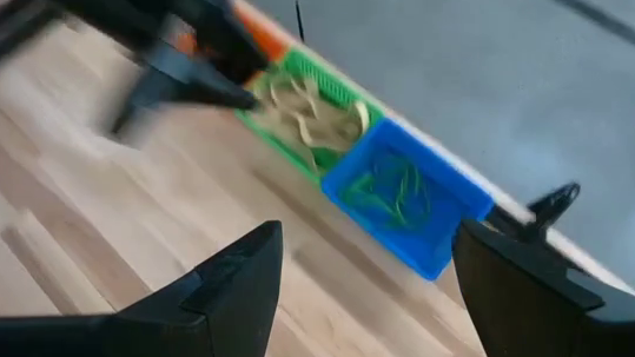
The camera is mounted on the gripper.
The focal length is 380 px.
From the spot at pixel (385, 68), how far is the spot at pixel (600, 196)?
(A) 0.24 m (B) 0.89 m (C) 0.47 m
(B)
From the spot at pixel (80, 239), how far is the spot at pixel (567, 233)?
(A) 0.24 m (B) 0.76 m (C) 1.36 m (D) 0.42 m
(C)
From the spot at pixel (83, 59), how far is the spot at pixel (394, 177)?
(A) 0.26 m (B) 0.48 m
(B)
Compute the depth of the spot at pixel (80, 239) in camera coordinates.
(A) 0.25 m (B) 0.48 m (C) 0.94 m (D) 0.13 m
(B)
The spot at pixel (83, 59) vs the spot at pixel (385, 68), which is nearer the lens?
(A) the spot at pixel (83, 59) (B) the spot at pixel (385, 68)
(A)
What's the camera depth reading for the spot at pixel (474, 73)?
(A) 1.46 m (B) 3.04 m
(A)
